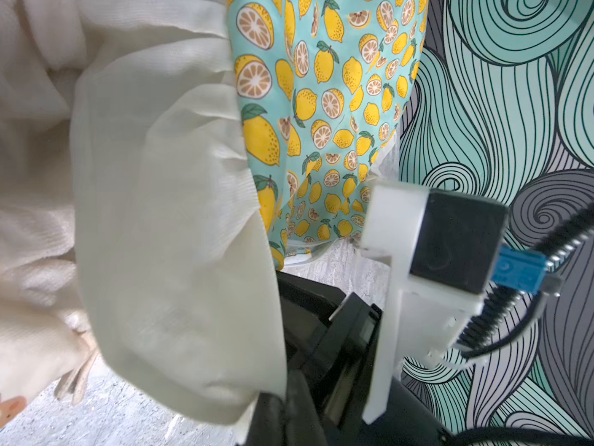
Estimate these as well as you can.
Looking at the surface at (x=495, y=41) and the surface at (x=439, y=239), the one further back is the surface at (x=495, y=41).
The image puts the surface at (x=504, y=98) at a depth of 504 millimetres.
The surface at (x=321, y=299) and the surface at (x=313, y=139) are 128 millimetres apart.
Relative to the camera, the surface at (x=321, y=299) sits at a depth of 168 millimetres.
